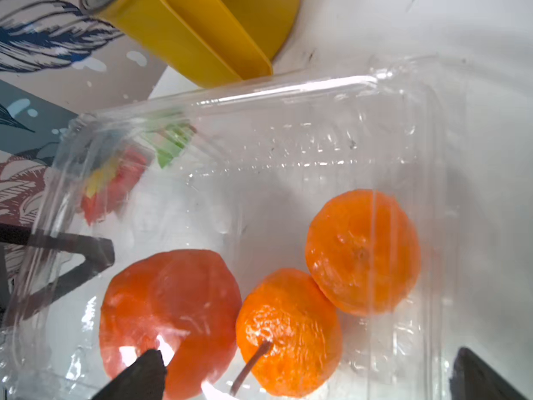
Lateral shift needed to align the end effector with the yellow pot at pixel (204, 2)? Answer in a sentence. The lateral move that lines the hand up with the yellow pot is 2.7 inches left.
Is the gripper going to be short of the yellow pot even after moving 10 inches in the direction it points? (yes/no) No.
